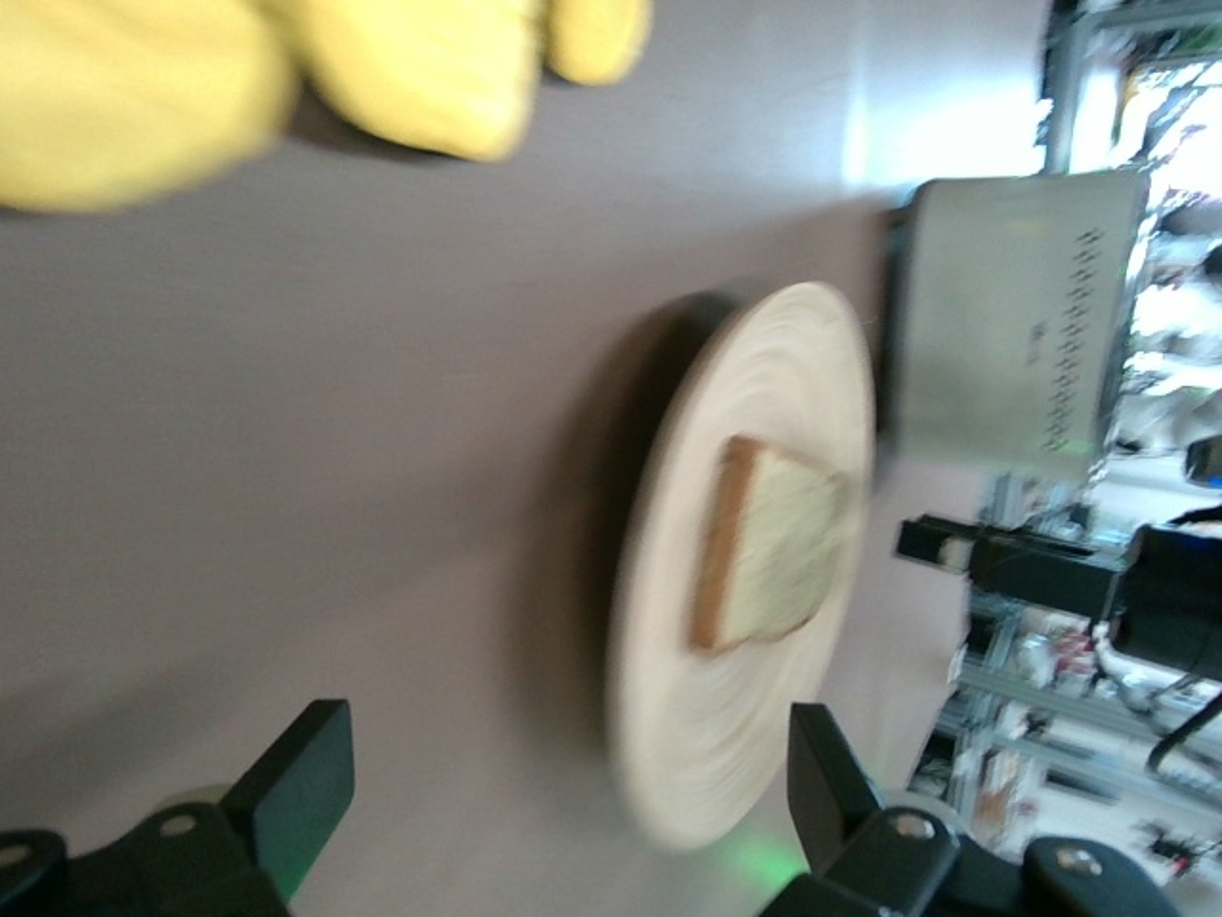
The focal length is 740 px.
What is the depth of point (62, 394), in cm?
15.4
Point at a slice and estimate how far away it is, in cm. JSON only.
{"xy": [774, 526], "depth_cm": 42.4}
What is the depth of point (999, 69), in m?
0.83
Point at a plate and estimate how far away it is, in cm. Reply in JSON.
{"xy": [697, 721], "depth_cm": 41.0}
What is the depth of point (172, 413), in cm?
17.3
